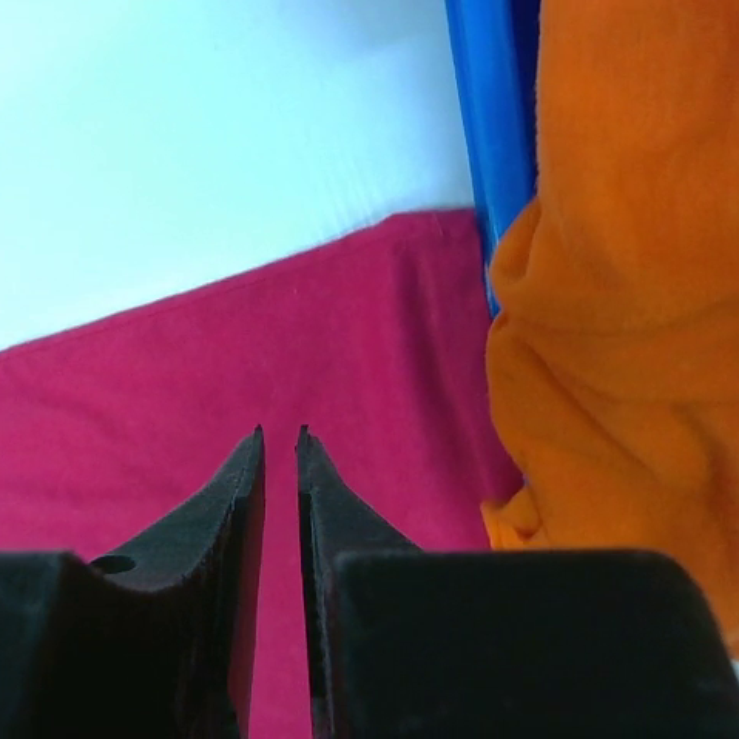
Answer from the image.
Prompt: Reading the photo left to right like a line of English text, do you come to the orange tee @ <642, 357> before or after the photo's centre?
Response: after

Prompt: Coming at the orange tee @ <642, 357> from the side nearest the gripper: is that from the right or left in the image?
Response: left

